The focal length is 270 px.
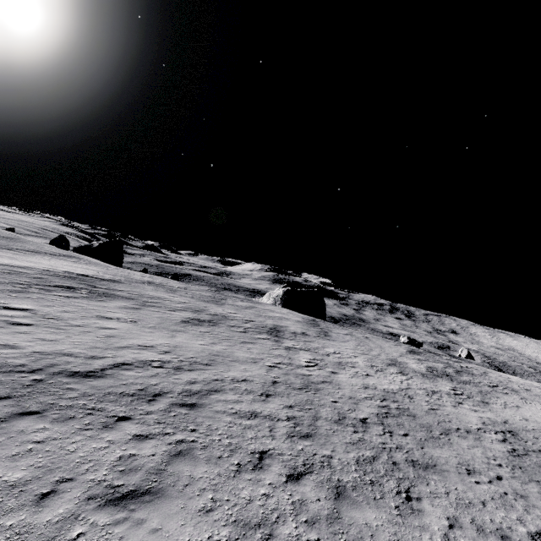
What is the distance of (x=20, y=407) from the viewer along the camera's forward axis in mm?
7156

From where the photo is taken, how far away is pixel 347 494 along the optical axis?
269 inches

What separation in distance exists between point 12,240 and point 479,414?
6784cm

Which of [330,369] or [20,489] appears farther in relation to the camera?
[330,369]

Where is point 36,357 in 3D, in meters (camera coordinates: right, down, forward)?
(-8.74, 3.27, 10.11)

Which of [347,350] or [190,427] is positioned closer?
[190,427]

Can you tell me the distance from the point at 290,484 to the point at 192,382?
19.3 feet

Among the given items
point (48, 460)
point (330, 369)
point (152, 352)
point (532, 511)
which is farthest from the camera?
point (330, 369)

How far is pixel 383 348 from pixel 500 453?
20465 mm

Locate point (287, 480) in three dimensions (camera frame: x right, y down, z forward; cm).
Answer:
(44, 531, 684)

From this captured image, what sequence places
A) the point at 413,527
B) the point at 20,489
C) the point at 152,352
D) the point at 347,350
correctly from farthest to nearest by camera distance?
the point at 347,350
the point at 152,352
the point at 413,527
the point at 20,489

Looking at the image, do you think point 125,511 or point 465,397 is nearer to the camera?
point 125,511

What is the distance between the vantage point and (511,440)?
13.2 meters

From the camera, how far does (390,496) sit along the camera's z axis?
7172mm

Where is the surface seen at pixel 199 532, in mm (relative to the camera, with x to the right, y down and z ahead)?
(-1290, 4798, 4945)

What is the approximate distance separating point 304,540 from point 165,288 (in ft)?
119

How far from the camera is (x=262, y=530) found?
530 cm

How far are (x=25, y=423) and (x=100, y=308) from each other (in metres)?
14.5

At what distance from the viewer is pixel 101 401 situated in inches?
327

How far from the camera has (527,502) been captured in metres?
8.40

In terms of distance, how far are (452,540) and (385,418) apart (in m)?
6.29

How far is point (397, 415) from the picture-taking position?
1301 cm

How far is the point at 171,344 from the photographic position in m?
15.6
